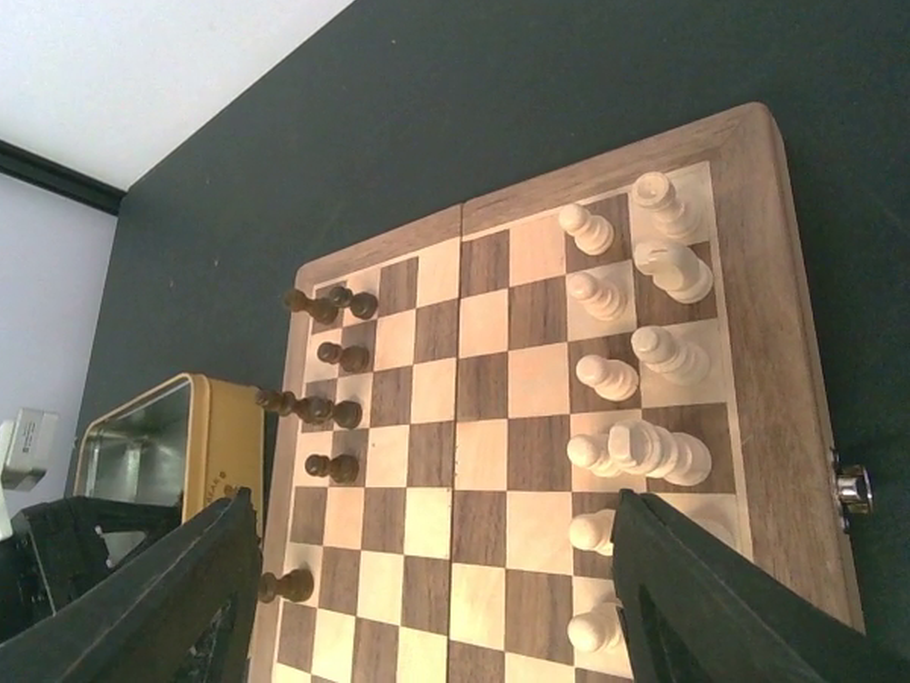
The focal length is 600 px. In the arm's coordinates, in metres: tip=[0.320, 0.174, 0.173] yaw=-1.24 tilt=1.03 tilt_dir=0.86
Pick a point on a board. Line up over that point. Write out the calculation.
Board: pixel (446, 568)
Where the gripper would land: (729, 543)
Error right in the picture ~ -0.111 m
Error up in the picture ~ -0.009 m
Picture right, in the arm's axes = (cos(yaw), sin(yaw)) = (cos(-1.24), sin(-1.24)) = (0.325, -0.946)
Picture up, in the arm's axes = (-sin(yaw), cos(yaw)) = (0.946, 0.325)
Move = error right * picture right + error up * picture up = -0.111 * (0.325, -0.946) + (-0.009) * (0.946, 0.325) = (-0.045, 0.102) m
New position = tip + move = (0.320, 0.174) + (-0.045, 0.102) = (0.275, 0.276) m
Length of the move = sqrt((-0.045)**2 + 0.102**2) = 0.111 m
Already lined up (within 0.02 m)? 0.111 >= 0.02, so no
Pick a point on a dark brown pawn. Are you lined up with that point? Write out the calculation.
Dark brown pawn: pixel (342, 469)
Where the gripper would land: (729, 543)
Error right in the picture ~ -0.173 m
Error up in the picture ~ 0.037 m
Picture right, in the arm's axes = (cos(yaw), sin(yaw)) = (cos(-1.24), sin(-1.24)) = (0.325, -0.946)
Picture up, in the arm's axes = (-sin(yaw), cos(yaw)) = (0.946, 0.325)
Move = error right * picture right + error up * picture up = -0.173 * (0.325, -0.946) + 0.037 * (0.946, 0.325) = (-0.021, 0.176) m
New position = tip + move = (0.320, 0.174) + (-0.021, 0.176) = (0.299, 0.350) m
Length of the move = sqrt((-0.021)**2 + 0.176**2) = 0.177 m
Lined up (within 0.02 m)? 0.177 >= 0.02, so no
